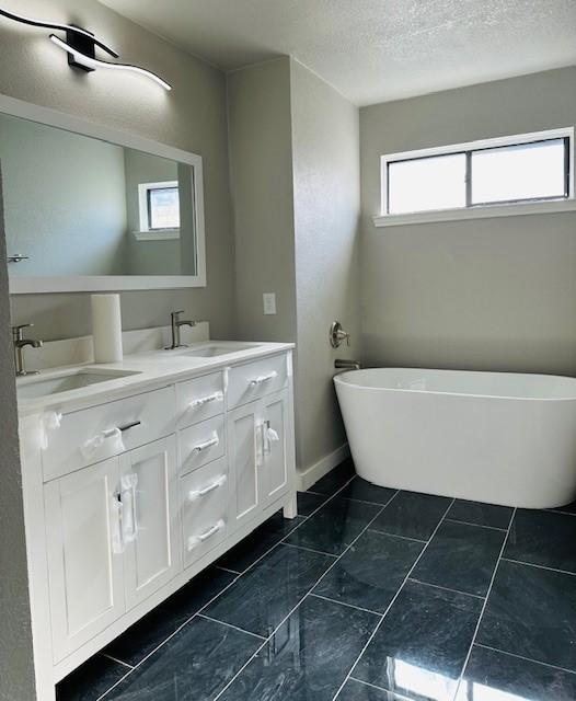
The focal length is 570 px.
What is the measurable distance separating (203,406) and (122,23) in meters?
1.68

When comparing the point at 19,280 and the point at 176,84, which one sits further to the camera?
the point at 176,84

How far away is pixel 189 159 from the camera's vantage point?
2.82m

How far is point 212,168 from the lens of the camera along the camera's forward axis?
3.03 meters

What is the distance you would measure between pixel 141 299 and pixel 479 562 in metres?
1.84

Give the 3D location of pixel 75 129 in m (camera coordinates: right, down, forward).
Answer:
(-0.83, -0.86, 2.20)

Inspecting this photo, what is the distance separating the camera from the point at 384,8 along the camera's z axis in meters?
2.43

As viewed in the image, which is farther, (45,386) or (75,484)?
(45,386)

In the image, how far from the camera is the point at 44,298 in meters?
2.11

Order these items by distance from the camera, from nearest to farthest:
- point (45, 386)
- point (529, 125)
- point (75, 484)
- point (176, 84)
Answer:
point (75, 484)
point (45, 386)
point (176, 84)
point (529, 125)

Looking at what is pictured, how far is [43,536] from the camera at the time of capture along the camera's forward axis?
1460mm

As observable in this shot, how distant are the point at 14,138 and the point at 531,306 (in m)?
2.87

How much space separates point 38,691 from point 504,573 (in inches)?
65.7

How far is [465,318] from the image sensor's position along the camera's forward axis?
3.61 metres

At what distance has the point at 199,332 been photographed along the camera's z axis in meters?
2.94

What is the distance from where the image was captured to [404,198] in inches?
152

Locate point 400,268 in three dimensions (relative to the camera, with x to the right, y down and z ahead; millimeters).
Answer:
(751, -546, 3787)

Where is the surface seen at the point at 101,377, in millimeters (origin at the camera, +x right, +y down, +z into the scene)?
(-673, 97, 2041)

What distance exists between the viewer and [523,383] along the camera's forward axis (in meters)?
3.35

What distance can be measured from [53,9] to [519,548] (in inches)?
111

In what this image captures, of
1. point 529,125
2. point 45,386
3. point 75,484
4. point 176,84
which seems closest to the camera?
point 75,484

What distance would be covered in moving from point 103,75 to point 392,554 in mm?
2324

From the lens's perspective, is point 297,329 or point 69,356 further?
point 297,329
